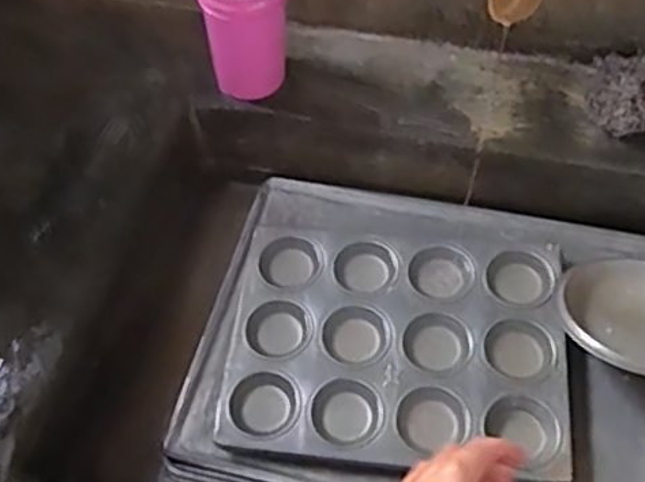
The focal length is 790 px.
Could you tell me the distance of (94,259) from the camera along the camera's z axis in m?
0.724

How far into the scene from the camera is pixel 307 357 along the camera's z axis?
2.463ft

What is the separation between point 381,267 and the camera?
2.613 feet

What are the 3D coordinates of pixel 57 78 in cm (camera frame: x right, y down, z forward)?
(-28.8, -17.8, 85.2)

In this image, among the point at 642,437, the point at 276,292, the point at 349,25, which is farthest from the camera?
the point at 349,25

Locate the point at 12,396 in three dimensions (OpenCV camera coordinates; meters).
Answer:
(-0.259, 0.131, 0.659)

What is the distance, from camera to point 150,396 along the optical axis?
839mm

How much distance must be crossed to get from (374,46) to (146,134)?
27.5 centimetres

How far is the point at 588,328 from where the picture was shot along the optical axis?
74.8 centimetres

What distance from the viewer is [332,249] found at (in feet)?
2.666

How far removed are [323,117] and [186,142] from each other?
149 mm

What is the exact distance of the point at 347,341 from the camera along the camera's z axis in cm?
76.5

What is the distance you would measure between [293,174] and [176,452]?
13.05 inches

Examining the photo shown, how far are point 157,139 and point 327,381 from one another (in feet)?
0.978

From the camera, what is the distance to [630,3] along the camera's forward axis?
777 millimetres

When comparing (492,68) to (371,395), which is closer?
(371,395)

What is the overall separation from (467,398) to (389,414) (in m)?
0.071

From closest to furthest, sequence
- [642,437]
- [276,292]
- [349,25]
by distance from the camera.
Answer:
[642,437], [276,292], [349,25]

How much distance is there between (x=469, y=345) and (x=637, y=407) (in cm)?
16.0

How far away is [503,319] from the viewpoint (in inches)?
29.97

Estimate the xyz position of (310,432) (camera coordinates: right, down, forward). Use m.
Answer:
(-0.011, 0.172, 0.712)

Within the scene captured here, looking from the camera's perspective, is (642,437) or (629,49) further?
(629,49)
